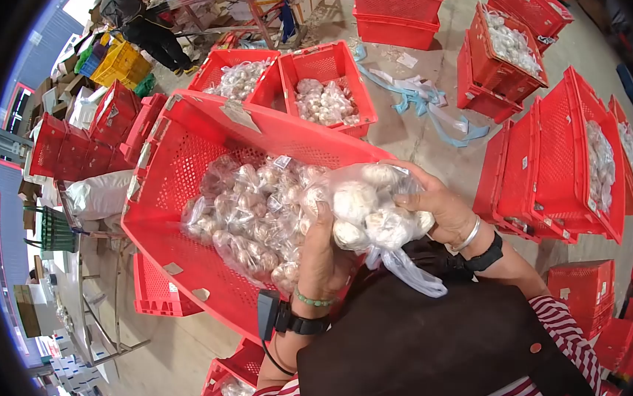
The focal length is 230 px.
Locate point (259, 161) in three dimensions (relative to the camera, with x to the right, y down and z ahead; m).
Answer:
(-0.196, -0.126, 0.753)

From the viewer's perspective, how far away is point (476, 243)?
0.780ft

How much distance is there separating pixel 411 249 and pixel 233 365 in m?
0.82

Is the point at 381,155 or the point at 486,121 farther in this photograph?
the point at 486,121

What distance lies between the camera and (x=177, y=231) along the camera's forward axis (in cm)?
61.9

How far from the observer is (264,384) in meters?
0.26

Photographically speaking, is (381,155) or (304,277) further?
(381,155)

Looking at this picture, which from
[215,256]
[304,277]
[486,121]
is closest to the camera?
[304,277]

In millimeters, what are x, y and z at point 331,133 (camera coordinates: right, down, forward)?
(26, -115, 396)

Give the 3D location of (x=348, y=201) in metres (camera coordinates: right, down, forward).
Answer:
(0.035, 0.003, 0.245)

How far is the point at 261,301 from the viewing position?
268mm

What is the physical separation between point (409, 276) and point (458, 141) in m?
1.31

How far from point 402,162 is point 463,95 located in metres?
1.31

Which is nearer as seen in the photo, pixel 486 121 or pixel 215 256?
pixel 215 256

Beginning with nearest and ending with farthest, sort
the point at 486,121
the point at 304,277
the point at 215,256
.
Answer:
the point at 304,277, the point at 215,256, the point at 486,121

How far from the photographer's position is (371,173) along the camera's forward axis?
27.6cm

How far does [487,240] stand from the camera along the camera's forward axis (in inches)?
9.19

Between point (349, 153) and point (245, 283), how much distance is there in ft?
1.43

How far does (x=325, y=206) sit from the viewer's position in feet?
0.87

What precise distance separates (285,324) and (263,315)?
3.0 centimetres

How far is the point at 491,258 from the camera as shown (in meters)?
0.23

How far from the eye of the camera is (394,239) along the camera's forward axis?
0.755ft

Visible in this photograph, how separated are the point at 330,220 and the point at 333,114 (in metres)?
1.07
